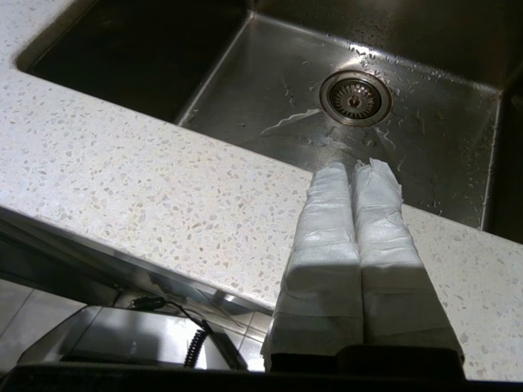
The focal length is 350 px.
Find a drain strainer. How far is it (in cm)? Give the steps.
Pixel: (354, 94)
Opposite edges: (320, 98), (390, 98)
Apparent size = 390 - 320 = 70 px
Physical size ≈ 11.7 cm
Distance from the camera = focal length × physical size / apparent size = 350 × 11.7 / 70 = 58.5 cm
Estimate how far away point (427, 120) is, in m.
0.560
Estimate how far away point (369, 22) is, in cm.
57.9
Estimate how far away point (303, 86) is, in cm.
57.8
